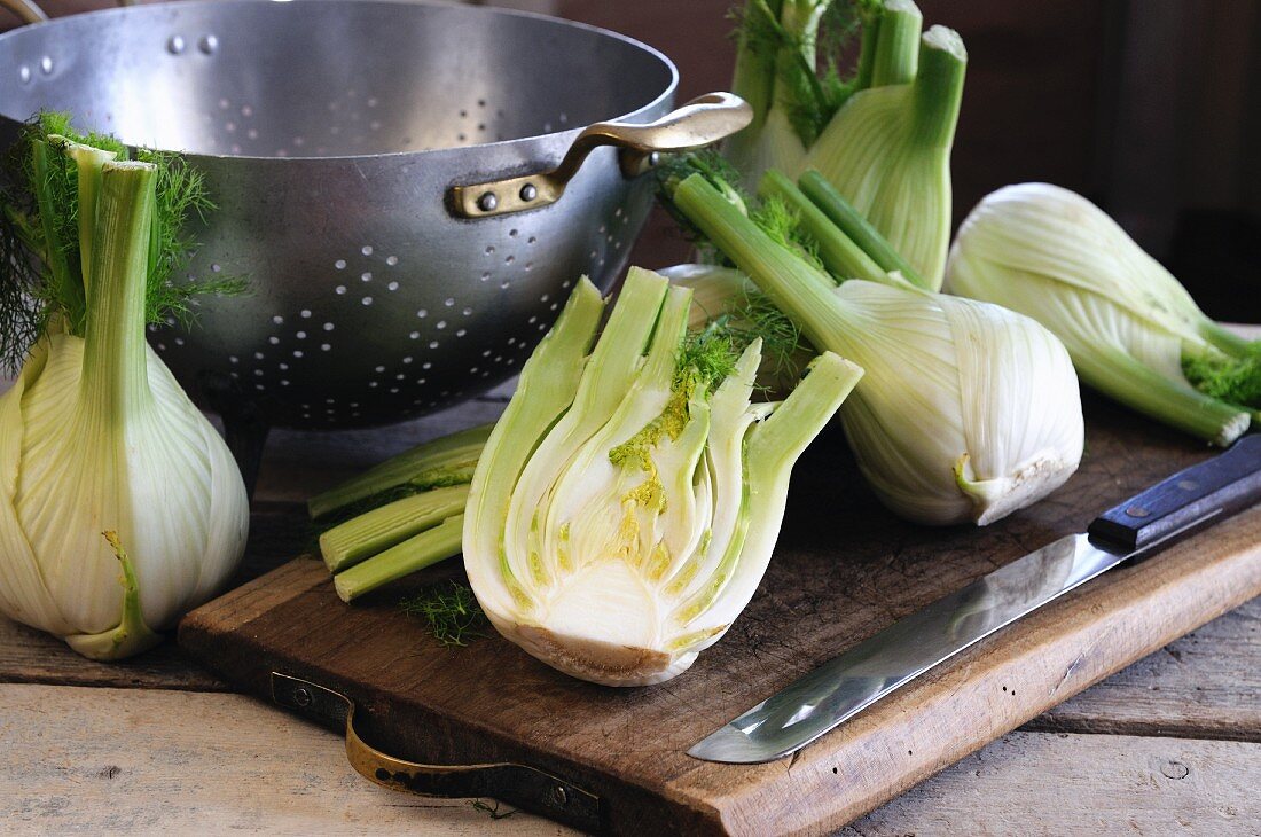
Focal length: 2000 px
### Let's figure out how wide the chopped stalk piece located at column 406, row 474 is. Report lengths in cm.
~1.5 cm

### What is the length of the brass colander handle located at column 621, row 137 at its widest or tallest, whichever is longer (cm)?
~10.5 cm

